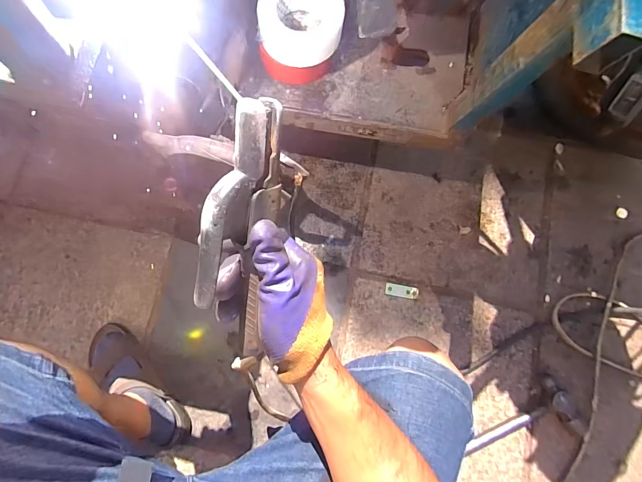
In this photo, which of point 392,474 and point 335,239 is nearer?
point 392,474

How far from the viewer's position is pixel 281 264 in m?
0.297

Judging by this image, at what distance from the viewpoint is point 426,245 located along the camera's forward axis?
87.0 cm

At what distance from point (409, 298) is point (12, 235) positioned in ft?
2.983

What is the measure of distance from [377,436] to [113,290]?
27.62 inches

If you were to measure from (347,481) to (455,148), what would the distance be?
29.26 inches

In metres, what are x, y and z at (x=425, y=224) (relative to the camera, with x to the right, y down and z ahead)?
(0.238, -0.040, 0.880)

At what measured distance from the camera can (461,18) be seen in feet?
2.234

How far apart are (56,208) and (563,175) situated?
117.9cm

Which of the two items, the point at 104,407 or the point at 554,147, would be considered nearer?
the point at 104,407

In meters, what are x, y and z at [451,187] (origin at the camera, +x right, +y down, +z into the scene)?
(0.302, -0.125, 0.892)

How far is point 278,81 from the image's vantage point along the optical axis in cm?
63.0

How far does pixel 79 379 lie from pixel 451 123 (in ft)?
2.277

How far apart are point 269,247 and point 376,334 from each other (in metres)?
0.581

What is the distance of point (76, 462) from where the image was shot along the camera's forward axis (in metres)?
0.386

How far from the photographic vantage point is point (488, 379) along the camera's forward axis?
2.661ft

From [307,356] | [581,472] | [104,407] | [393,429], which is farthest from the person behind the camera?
[581,472]

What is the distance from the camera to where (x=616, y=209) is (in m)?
0.903

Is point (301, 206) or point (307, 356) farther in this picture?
point (301, 206)

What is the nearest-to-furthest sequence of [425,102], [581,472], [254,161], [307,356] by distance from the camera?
[254,161]
[307,356]
[425,102]
[581,472]

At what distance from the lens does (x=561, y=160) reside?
0.917 metres

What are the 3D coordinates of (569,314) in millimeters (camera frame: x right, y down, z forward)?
(526, 155, 832)

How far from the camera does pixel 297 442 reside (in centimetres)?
45.6
